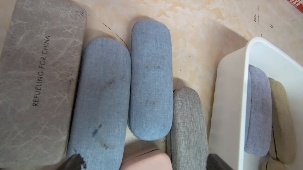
<question>Should the jaws be shifted right to match up with the grey fabric case near (189, 142)? Return a boolean.</question>
<answer>True</answer>
<question>In gripper-forward terms, how far away is the blue case near (99, 109) from the tips (mm)? Digits only.</question>
<answer>63</answer>
<question>In this picture, the blue case near (99, 109) is left of the gripper or right?</question>
<answer>left</answer>
